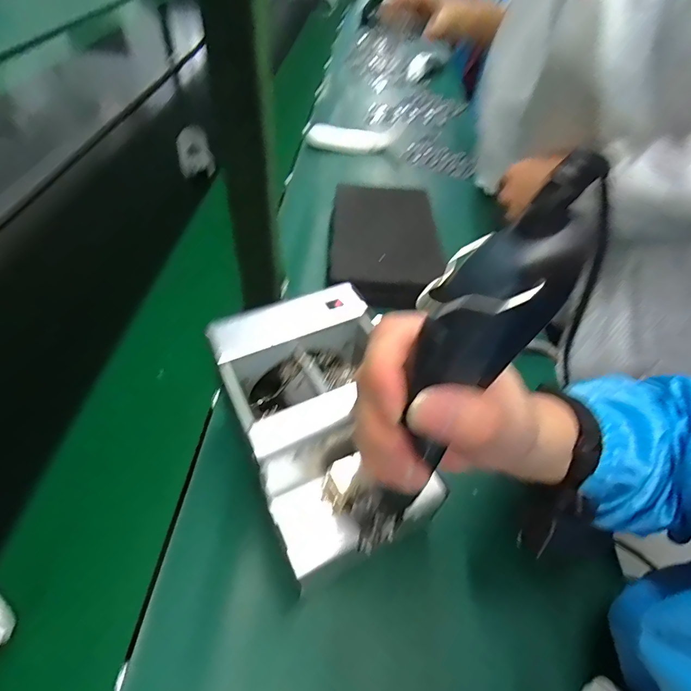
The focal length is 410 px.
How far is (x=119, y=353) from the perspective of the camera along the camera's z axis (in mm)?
536

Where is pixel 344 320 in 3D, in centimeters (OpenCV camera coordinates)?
(-0.1, -2.0, 33.3)

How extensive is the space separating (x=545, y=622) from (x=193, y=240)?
57.7 cm

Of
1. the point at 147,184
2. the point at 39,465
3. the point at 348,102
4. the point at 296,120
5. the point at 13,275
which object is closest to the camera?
the point at 39,465

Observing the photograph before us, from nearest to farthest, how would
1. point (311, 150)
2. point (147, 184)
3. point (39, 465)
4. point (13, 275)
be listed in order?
1. point (39, 465)
2. point (13, 275)
3. point (147, 184)
4. point (311, 150)

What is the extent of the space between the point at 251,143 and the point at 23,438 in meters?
0.394

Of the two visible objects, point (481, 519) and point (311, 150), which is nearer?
point (481, 519)

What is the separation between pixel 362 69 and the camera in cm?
117.2

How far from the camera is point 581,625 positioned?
32.2 centimetres

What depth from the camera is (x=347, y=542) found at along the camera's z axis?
28.3 cm

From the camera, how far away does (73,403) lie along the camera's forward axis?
49.4 centimetres

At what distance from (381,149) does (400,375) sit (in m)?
0.810

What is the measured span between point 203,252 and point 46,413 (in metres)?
0.275

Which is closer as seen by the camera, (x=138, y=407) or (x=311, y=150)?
(x=138, y=407)

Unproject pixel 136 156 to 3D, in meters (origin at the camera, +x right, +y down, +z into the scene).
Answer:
(-0.269, -0.243, 0.530)

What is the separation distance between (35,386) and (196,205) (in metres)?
0.301

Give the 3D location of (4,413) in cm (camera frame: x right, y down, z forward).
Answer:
(-37.2, 7.4, 44.8)

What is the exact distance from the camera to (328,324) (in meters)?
0.327

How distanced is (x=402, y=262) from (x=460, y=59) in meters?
1.048

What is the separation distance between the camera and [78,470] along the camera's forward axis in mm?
459

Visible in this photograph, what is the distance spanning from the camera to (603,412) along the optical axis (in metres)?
0.286

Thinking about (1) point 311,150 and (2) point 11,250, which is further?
(1) point 311,150

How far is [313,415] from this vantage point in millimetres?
267
